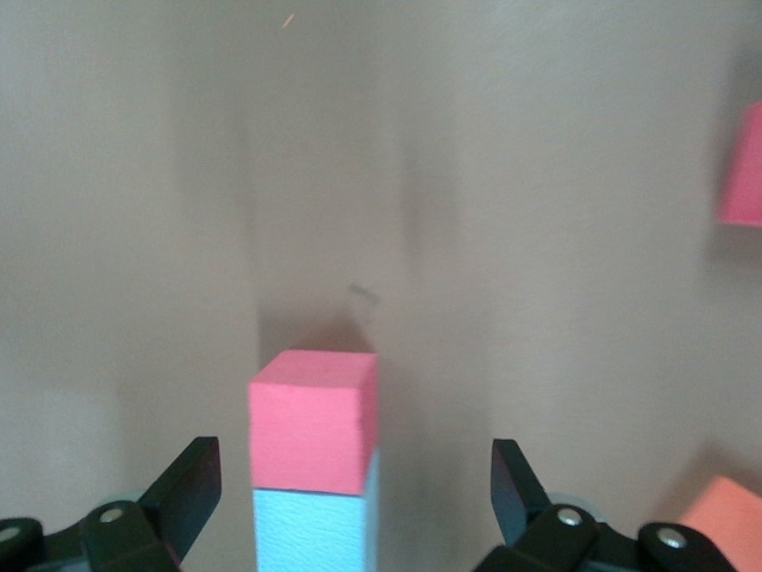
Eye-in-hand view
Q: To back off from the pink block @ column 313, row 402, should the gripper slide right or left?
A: Right
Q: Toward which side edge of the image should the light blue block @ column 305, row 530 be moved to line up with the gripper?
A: Right
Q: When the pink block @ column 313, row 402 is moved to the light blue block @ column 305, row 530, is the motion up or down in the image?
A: Down
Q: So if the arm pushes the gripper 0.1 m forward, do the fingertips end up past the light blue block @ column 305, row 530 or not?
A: Yes
